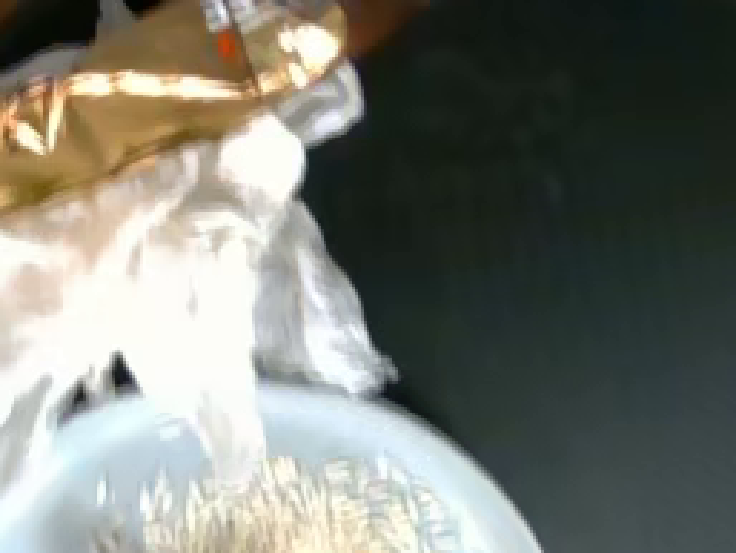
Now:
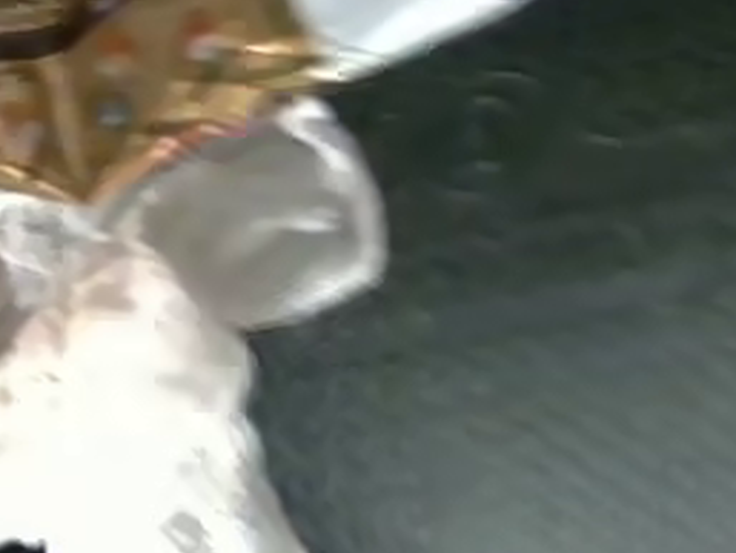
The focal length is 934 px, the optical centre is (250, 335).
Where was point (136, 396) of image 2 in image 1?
[271, 190]
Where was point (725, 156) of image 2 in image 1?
[569, 93]
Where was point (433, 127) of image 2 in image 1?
[412, 82]
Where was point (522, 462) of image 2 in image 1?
[488, 280]
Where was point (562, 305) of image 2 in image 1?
[495, 179]
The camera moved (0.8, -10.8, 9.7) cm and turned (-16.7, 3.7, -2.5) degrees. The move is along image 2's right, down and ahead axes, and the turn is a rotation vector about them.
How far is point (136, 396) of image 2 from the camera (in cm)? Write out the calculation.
Same point in image 1: (271, 190)
Lens distortion: small
With the camera's turn undone = (271, 190) rotated by (16.7, -3.7, 2.5) degrees = (223, -111)
Disparity in y = -111 - 396 = -507 px
Pixels from centre = -111 - 335 = -446 px
Depth = (focal length * move down - pixels from centre * move ahead) / disparity = (934 * (-10.8) - (-446) * 9.7) / (-507) = (-10087.2 - (-4326.2)) / (-507) = -5761 / (-507) = 11.4 cm
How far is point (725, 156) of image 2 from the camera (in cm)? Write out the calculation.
Same point in image 1: (569, 93)
Lens distortion: small
With the camera's turn undone = (569, 93) rotated by (16.7, -3.7, 2.5) degrees = (556, -206)
Disparity in y = -206 - 156 = -362 px
Pixels from centre = -206 - 335 = -541 px
Depth = (focal length * move down - pixels from centre * move ahead) / disparity = (934 * (-10.8) - (-541) * 9.7) / (-362) = (-10087.2 - (-5247.7)) / (-362) = -4839.5 / (-362) = 13.4 cm
